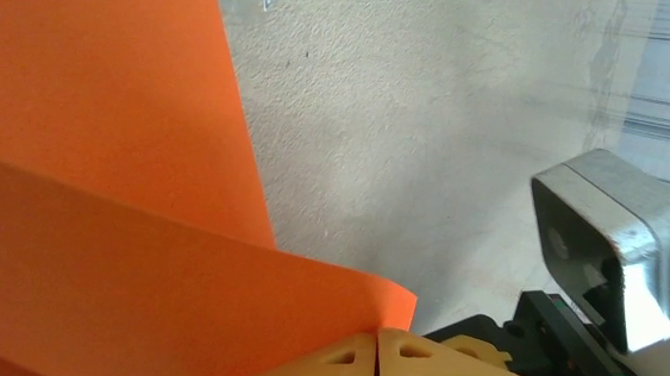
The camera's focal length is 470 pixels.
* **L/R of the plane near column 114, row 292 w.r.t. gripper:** Left.
